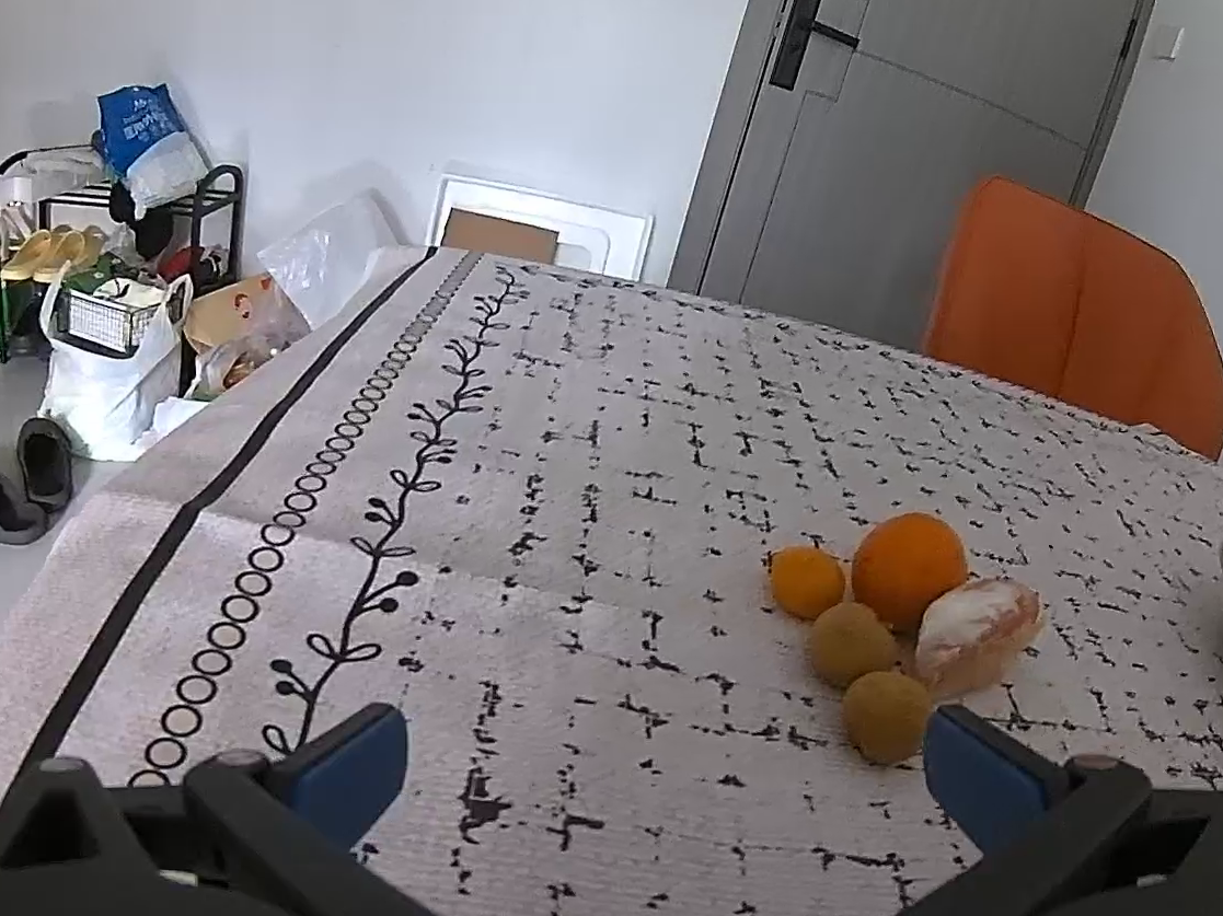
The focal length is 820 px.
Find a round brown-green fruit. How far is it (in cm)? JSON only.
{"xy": [850, 645], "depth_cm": 24.2}
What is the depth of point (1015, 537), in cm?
36.4
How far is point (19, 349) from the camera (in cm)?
150.7
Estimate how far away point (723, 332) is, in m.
0.501
